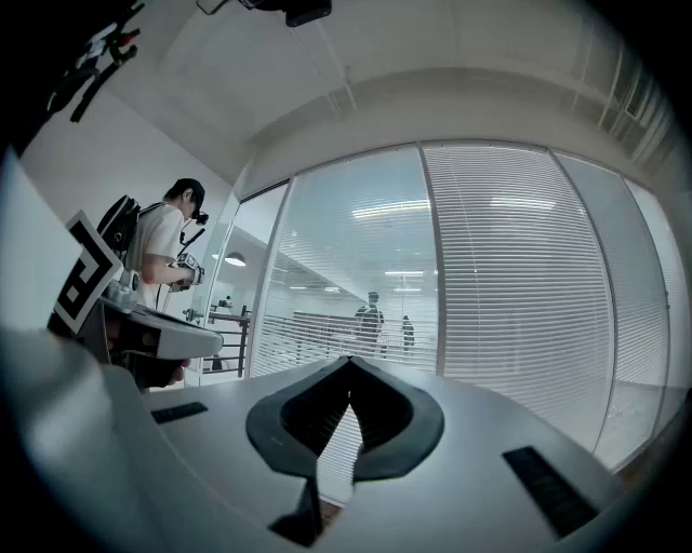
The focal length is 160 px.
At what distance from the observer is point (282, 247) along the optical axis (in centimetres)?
107.9

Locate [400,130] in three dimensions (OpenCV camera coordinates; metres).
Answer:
(0.398, -1.078, 0.945)

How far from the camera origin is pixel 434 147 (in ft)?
2.80

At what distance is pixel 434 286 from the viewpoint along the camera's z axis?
0.66m

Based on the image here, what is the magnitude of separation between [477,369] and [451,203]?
2.554ft

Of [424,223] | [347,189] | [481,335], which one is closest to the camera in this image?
[481,335]

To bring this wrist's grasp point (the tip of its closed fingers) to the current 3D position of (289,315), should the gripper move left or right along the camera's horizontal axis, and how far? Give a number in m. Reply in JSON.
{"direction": "left", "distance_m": 0.329}

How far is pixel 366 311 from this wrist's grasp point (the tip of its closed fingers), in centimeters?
66.4

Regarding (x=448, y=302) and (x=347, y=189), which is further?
(x=347, y=189)

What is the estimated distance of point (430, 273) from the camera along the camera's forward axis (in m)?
0.68

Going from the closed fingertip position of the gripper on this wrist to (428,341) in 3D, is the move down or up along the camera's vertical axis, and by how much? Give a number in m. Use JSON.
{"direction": "down", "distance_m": 0.225}

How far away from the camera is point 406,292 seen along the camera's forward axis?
2.316 feet

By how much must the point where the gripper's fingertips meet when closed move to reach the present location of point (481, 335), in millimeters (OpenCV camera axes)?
(545, 189, 415)

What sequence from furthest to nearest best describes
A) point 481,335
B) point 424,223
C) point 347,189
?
1. point 347,189
2. point 424,223
3. point 481,335

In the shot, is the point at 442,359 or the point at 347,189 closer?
the point at 442,359

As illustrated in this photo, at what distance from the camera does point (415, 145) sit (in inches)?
36.03

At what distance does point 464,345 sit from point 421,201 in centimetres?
72.5

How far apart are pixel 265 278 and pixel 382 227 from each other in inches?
31.79

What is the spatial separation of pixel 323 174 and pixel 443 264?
1.09m

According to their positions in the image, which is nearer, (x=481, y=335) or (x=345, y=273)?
(x=481, y=335)

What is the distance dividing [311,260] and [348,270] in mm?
249

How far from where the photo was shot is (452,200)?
28.32 inches

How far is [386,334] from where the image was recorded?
0.69 meters

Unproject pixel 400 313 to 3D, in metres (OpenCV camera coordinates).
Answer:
(0.236, 0.171, 0.690)

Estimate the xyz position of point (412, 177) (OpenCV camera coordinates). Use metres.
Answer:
(0.392, -0.583, 0.855)

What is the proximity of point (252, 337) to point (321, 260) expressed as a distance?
26.94 inches

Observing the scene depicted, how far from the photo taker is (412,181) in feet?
2.78
